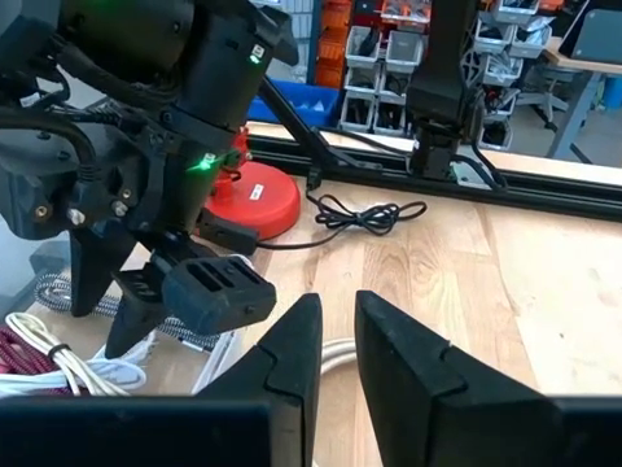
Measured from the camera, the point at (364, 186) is 564 millimetres away.
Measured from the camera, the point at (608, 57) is 1817 millimetres away.
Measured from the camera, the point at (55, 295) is 335 millimetres away.
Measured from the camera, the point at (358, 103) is 2206 millimetres away.
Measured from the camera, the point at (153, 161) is 202 millimetres away.
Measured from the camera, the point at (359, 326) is 96 millimetres away.
